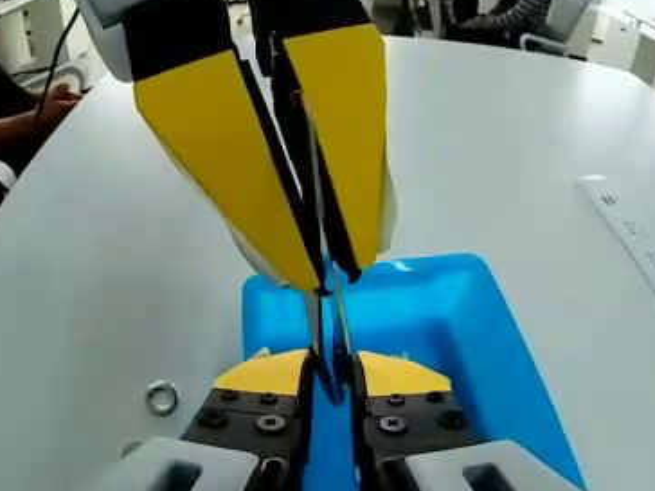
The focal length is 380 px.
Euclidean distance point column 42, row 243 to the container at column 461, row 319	30.1 cm
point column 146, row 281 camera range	23.0 cm
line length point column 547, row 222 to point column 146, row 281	31.2 cm
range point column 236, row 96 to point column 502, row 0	211.8 cm
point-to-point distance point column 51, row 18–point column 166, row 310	339.3 cm
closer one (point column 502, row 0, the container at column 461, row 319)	the container at column 461, row 319
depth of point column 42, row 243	23.9 cm
